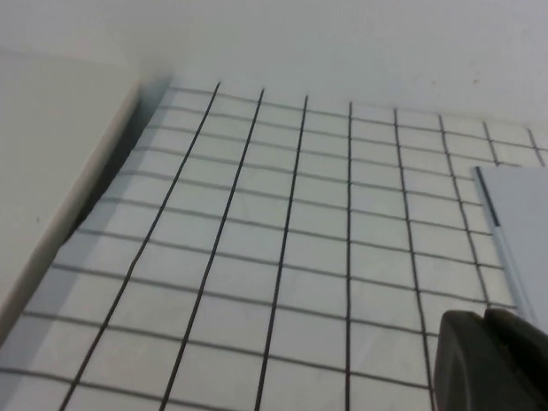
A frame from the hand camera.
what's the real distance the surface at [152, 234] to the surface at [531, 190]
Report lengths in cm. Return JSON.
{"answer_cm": 34.8}
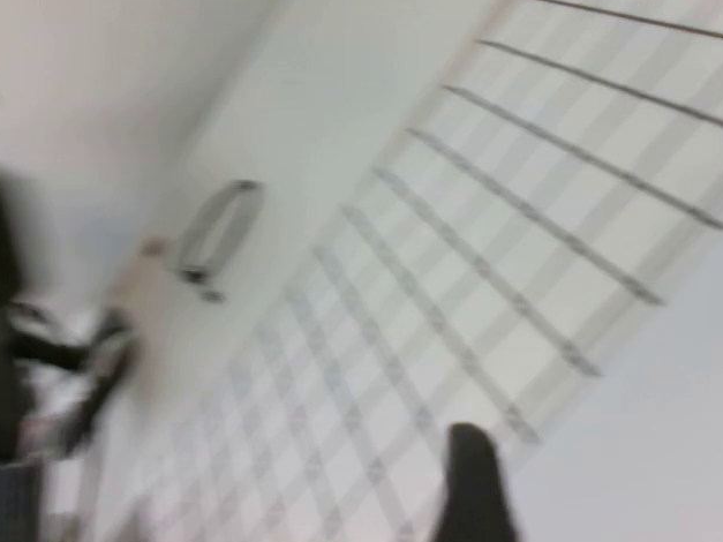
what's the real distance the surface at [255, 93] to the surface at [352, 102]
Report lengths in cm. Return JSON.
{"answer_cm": 30.5}
